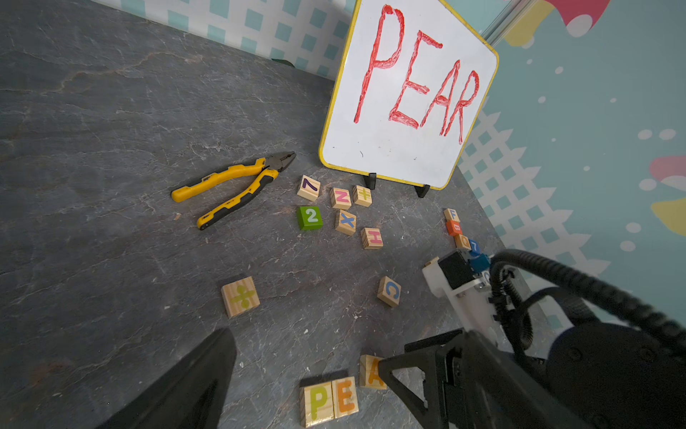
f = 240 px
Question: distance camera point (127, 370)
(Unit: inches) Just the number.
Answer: 7.5

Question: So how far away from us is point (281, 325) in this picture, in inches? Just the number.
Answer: 10.4

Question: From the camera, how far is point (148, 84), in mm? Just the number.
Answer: 323

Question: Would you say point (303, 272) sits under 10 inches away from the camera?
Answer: no

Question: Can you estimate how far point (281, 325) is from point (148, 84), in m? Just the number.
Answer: 0.345

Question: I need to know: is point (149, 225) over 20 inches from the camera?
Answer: no

